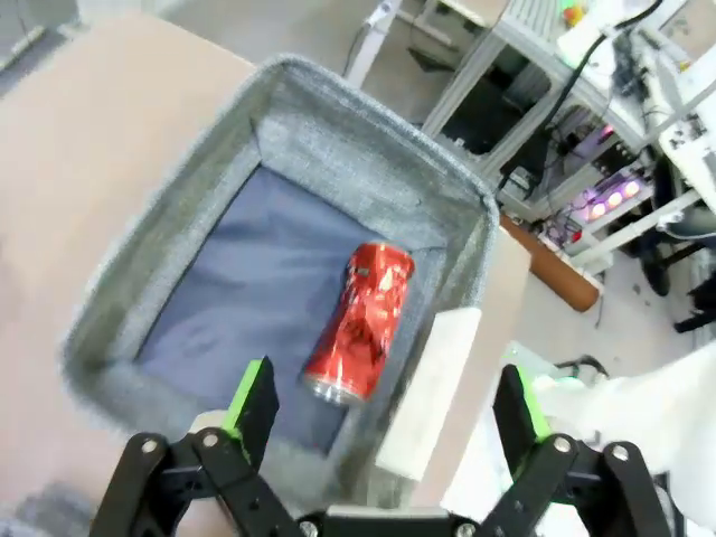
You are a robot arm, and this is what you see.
How far from the red can at (x=361, y=323) is pixel (x=639, y=41)? Answer: 123 centimeters
Could you estimate how far the basket at (x=368, y=144) is from the camera? Answer: 36 centimeters
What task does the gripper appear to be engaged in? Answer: Picking or placing an object
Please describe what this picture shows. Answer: A black gripper with green-lined fingers is positioned over a grey fabric bin containing a crumpled red can, with a cluttered workspace in the background.
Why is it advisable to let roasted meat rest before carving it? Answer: Resting allows the meat to retain more of its juices when it is carved.
What's the distance to pixel (x=633, y=262) from the camera position? Answer: 172 centimeters
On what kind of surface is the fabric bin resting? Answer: The bin is resting on a light brown, flat surface.
